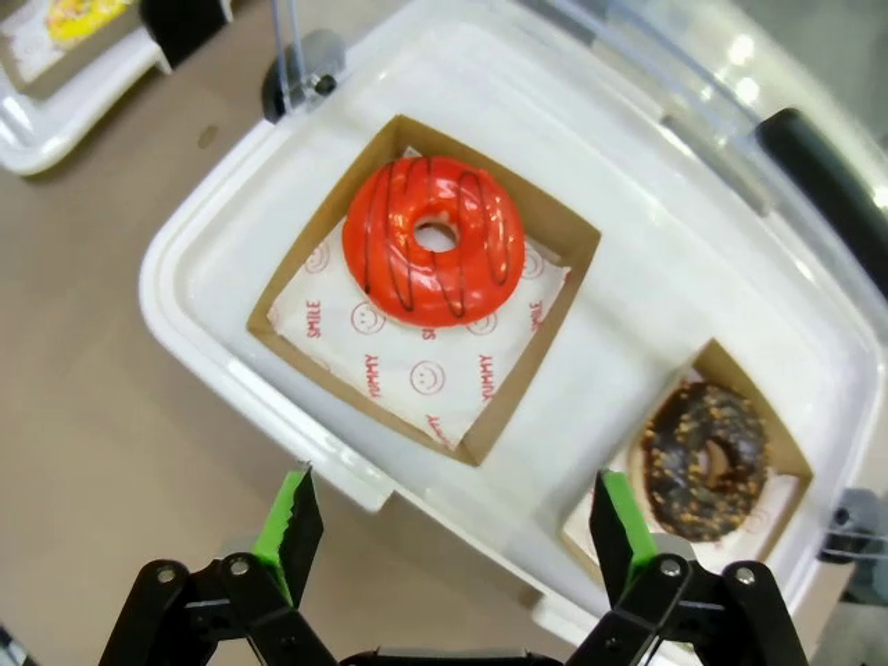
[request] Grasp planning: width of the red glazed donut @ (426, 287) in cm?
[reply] 8.9
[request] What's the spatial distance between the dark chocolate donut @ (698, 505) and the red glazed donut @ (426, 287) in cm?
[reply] 18.3
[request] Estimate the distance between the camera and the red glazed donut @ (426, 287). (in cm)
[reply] 23.3
